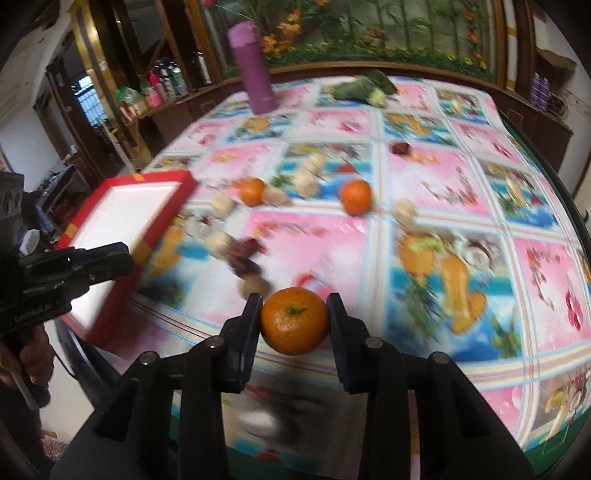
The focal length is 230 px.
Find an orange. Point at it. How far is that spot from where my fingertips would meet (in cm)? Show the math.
Where the fingertips would meet: at (294, 306), depth ≈ 12.9 cm
Orange: at (293, 320), depth ≈ 9.6 cm
Forward = object depth - fingertip depth = 9.6 - 12.9 = -3.3 cm
Right of the fingertips ≈ -0.1 cm
Down from the fingertips ≈ -0.3 cm
Straight-line distance = sqrt(forward^2 + right^2 + down^2) = sqrt((-3.3)^2 + (-0.1)^2 + (-0.3)^2) = 3.3 cm
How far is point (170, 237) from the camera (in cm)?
24.6
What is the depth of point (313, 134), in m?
0.333
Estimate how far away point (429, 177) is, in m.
0.226
